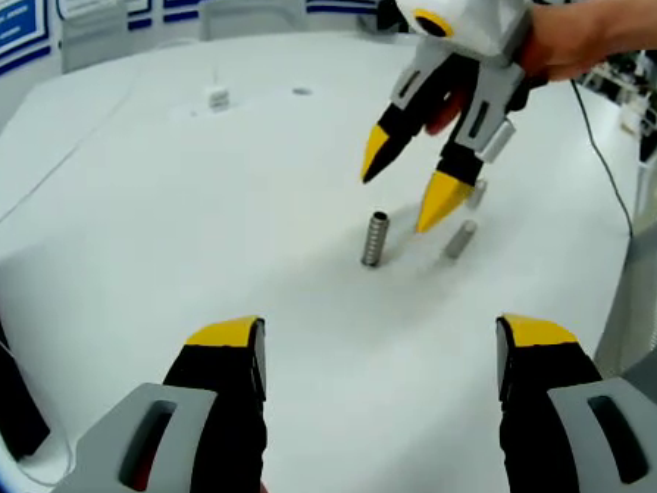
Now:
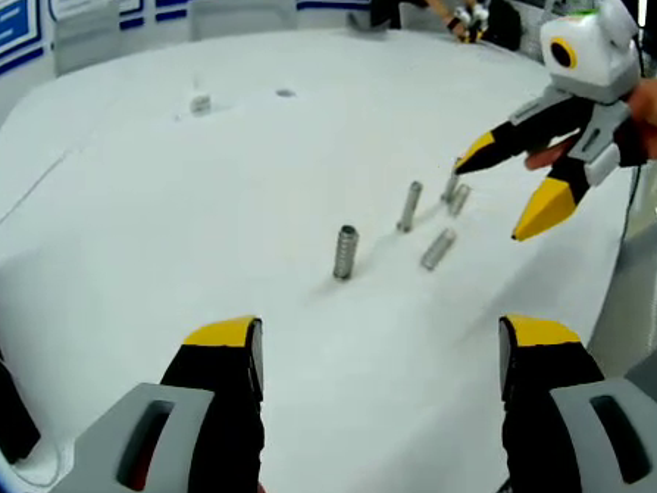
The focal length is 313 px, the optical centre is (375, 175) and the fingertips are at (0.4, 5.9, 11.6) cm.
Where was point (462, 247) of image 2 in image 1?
[482, 239]
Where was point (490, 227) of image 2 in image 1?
[506, 220]
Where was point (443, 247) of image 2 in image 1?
[464, 239]
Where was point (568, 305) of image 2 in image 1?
[581, 297]
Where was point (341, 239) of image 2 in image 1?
[372, 224]
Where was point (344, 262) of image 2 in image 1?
[374, 249]
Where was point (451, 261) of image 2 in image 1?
[472, 252]
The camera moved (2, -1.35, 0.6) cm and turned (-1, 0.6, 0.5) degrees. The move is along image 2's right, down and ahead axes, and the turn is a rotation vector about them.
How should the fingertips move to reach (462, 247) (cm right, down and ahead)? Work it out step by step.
Match in image 1: (482, 239)
Lens distortion: too large to triangulate
Depth by eye: about 31.3 cm
Right of the camera: about 9.1 cm
Down from the camera: about 7.6 cm
From the fingertips = (right, down, depth) - fingertips = (9.1, 7.6, 31.3) - (0.4, 5.9, 11.6) = (8.7, 1.7, 19.7) cm
Between the fingers? no
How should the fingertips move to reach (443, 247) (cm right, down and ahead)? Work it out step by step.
Match in image 1: (464, 239)
Lens distortion: too large to triangulate
Depth by eye: about 30.0 cm
Right of the camera: about 6.7 cm
Down from the camera: about 7.2 cm
From the fingertips = (right, down, depth) - fingertips = (6.7, 7.2, 30.0) - (0.4, 5.9, 11.6) = (6.3, 1.3, 18.4) cm
Between the fingers? no
